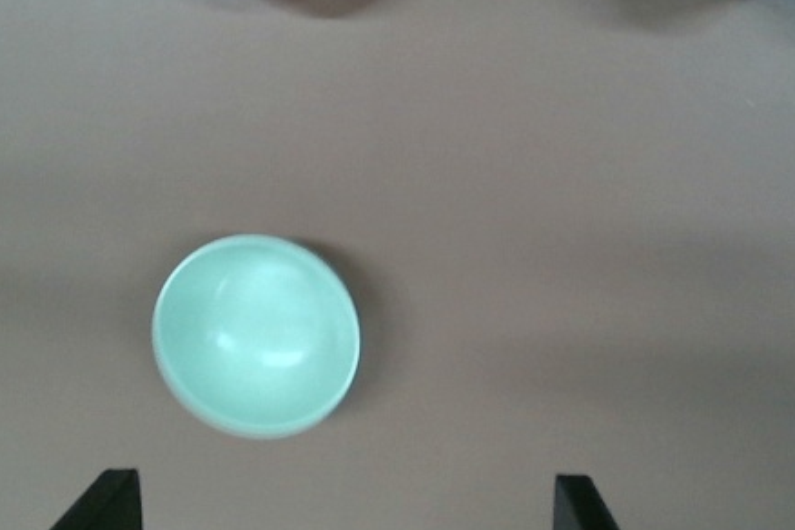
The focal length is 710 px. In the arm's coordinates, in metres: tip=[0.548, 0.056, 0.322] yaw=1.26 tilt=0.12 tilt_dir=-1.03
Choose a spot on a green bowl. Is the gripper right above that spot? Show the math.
Green bowl: at (256, 322)
Where the gripper would land: (416, 224)
Error right in the image: about -0.116 m
Error up in the image: about -0.072 m
Image right, in the arm's axes = (cos(yaw), sin(yaw)) = (cos(1.26), sin(1.26)) = (0.306, 0.952)
Image up, in the arm's axes = (-sin(yaw), cos(yaw)) = (-0.952, 0.306)
Move = error right * image right + error up * image up = -0.116 * (0.306, 0.952) + (-0.072) * (-0.952, 0.306) = (0.033, -0.132) m
Target = tip + move = (0.548, 0.056) + (0.033, -0.132) = (0.581, -0.076) m
Distance to move = sqrt(0.033^2 + (-0.132)^2) = 0.136 m
Lined up (within 0.02 m)? 0.136 >= 0.02, so no
